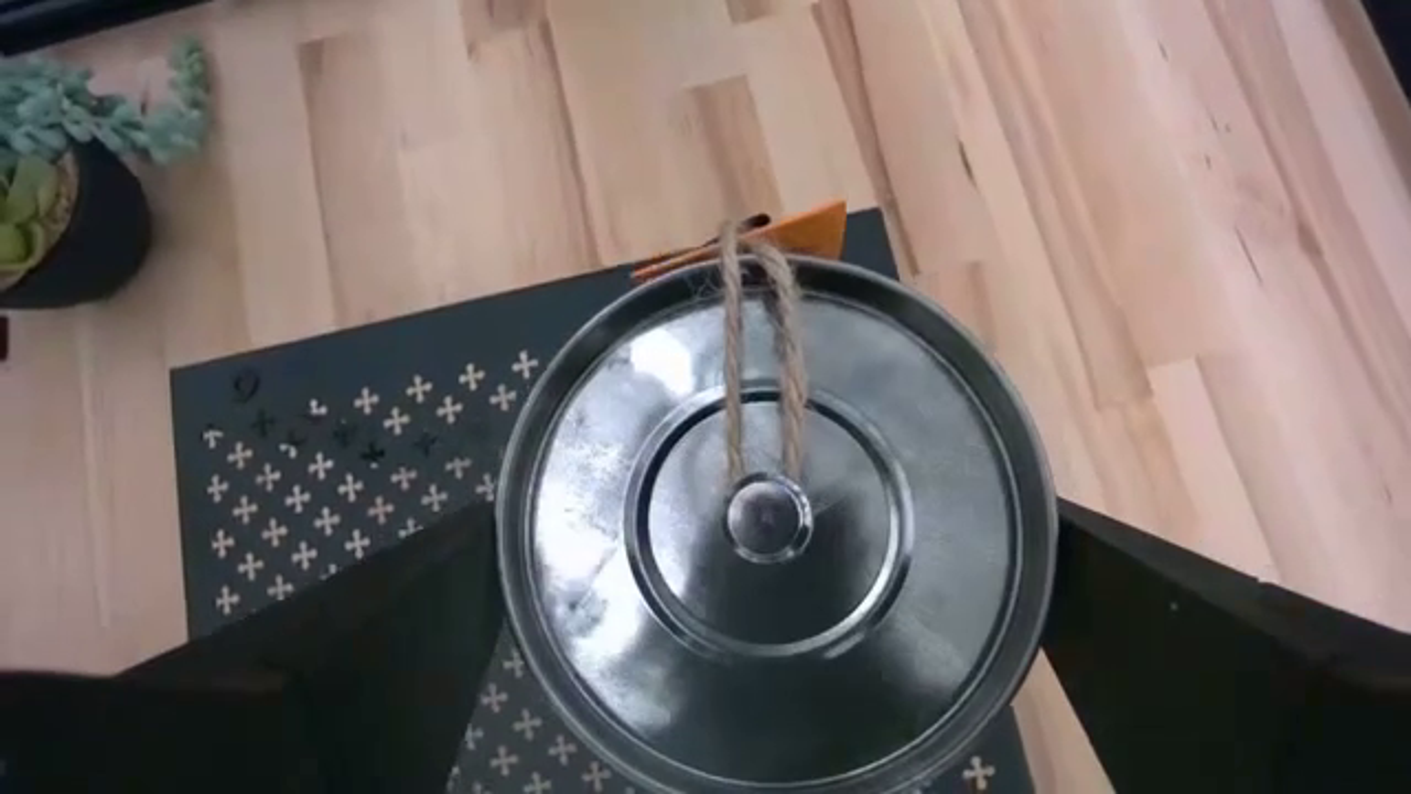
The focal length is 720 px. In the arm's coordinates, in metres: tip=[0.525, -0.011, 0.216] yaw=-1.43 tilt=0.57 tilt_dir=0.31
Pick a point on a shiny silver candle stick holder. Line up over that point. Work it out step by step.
Shiny silver candle stick holder: pixel (770, 519)
Spot straight below the gripper: (770, 522)
Error right in the image ≈ 0.000 m
Error up in the image ≈ -0.001 m
Image right, in the arm's axes = (cos(yaw), sin(yaw)) = (cos(-1.43), sin(-1.43)) = (0.140, -0.990)
Image up, in the arm's axes = (-sin(yaw), cos(yaw)) = (0.990, 0.140)
Move = error right × image right + error up × image up = 0.000 × (0.140, -0.990) + (-0.001) × (0.990, 0.140) = (-0.001, 0.000) m
Target = tip + move = (0.525, -0.011) + (-0.001, 0.000) = (0.524, -0.011) m
Length of the move = √((-0.001)² + 0.000²) = 0.001 m
Lined up before moving (within 0.02 m)? 0.001 < 0.02, so yes
